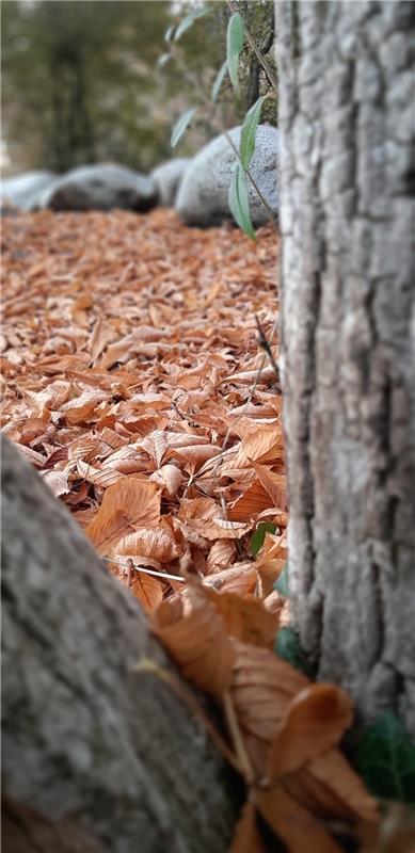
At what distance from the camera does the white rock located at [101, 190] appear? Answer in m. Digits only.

4.200

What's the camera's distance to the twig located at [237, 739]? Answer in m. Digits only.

0.688

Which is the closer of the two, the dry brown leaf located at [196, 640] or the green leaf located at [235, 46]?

dry brown leaf

